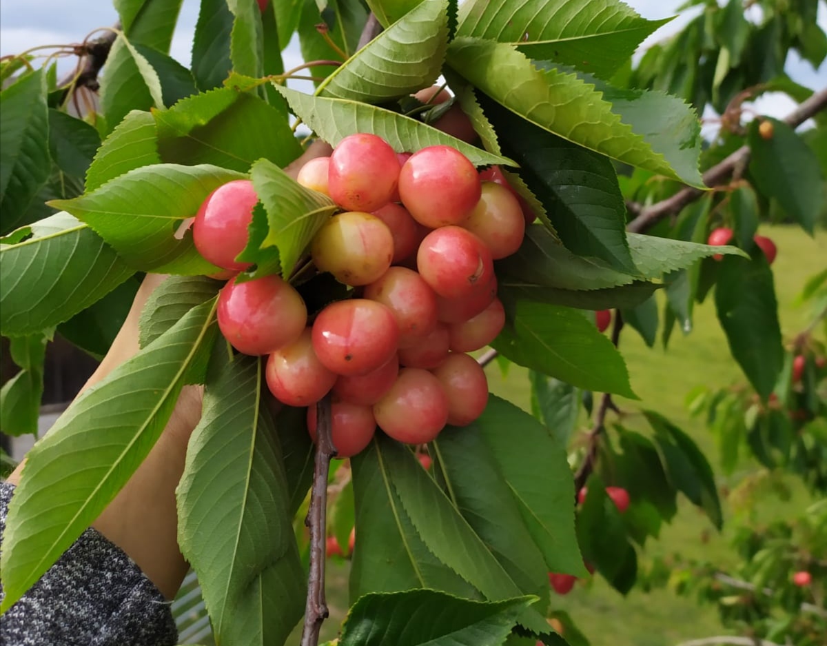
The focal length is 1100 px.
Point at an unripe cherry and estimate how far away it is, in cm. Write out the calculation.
Position in the image: (225, 224)
Edges: (215, 265), (236, 179)
Span in pixels = √((236 − 215)² + (265 − 179)²) = 89 px
Physical span ≈ 2.3 cm
Depth = focal length × physical span ÷ span in pixels = 1100 × 2.3 ÷ 89 = 28.4 cm
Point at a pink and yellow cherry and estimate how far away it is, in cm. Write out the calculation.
Position in the image: (260, 314)
Edges: (218, 314), (307, 316)
Span in pixels = √((307 − 218)² + (316 − 314)²) = 89 px
Physical span ≈ 2.4 cm
Depth = focal length × physical span ÷ span in pixels = 1100 × 2.4 ÷ 89 = 29.7 cm
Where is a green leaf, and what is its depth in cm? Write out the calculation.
Position in the image: (557, 103)
Edges: (450, 45), (700, 185)
Span in pixels = √((700 − 450)² + (185 − 45)²) = 287 px
Physical span ≈ 7.6 cm
Depth = focal length × physical span ÷ span in pixels = 1100 × 7.6 ÷ 287 = 29.1 cm
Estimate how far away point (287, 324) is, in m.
0.296
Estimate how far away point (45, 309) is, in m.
0.307
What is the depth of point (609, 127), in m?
0.282
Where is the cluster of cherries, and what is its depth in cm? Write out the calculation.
Position in the image: (393, 293)
Edges: (297, 405), (466, 158)
Span in pixels = √((466 − 297)² + (405 − 158)²) = 299 px
Physical span ≈ 8.1 cm
Depth = focal length × physical span ÷ span in pixels = 1100 × 8.1 ÷ 299 = 29.8 cm
